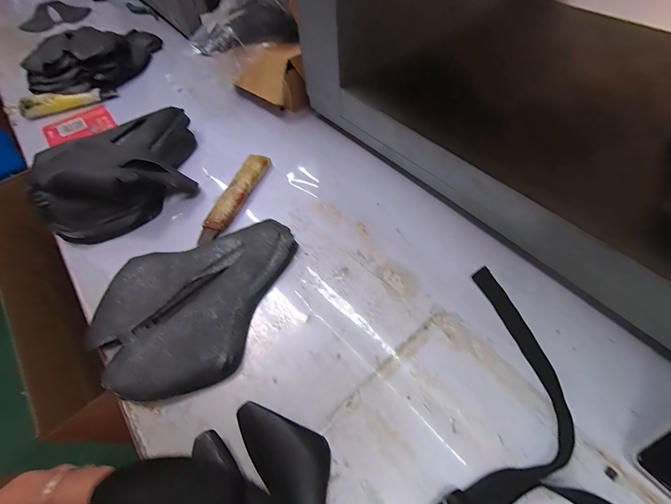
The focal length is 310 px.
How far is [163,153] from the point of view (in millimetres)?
507

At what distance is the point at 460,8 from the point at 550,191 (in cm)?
37.8

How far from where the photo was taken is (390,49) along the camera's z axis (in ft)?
1.661

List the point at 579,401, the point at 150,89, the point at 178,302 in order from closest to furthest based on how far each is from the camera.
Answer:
1. the point at 579,401
2. the point at 178,302
3. the point at 150,89

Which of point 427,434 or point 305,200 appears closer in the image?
point 427,434

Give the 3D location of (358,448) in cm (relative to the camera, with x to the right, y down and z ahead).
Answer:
(2.2, 18.8, 29.5)

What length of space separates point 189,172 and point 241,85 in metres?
0.207

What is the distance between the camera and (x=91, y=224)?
43.3 centimetres

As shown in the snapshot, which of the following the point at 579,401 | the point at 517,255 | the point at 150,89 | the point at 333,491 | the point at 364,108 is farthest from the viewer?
the point at 150,89

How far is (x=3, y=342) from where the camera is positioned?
4.111 feet

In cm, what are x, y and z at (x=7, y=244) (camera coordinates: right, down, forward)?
(-115.0, -2.6, 107.9)

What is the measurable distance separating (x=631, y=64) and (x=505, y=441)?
59.4 centimetres

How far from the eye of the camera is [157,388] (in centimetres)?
31.2

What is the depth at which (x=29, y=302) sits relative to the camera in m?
1.185

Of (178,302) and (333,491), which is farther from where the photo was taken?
(178,302)

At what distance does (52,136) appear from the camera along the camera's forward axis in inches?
23.94

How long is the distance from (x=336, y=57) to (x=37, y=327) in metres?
1.458

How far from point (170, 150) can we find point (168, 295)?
27.5 cm

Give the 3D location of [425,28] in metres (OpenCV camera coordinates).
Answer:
(0.151, -0.376, 0.519)

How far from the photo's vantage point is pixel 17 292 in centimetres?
117.0

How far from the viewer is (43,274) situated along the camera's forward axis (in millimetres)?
1115

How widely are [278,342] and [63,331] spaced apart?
128.3 centimetres
